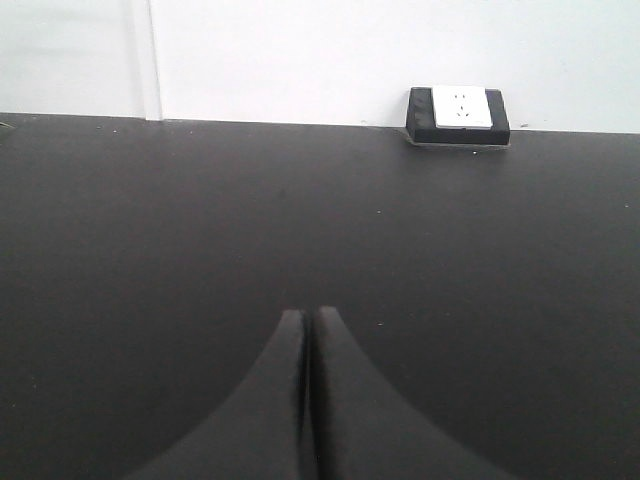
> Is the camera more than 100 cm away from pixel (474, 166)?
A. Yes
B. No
B
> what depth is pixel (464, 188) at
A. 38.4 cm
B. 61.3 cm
B
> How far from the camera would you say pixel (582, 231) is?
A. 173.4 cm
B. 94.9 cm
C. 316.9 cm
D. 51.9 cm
D
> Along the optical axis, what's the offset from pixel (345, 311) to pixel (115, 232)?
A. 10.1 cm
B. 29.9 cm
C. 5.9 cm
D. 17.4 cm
A
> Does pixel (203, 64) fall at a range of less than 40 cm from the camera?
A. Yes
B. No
B
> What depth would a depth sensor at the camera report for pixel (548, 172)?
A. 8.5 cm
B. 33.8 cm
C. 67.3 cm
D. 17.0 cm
C
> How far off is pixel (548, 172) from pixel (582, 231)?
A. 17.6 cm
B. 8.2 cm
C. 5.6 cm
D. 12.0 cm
A
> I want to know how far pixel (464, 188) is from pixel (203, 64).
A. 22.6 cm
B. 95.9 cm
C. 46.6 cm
C
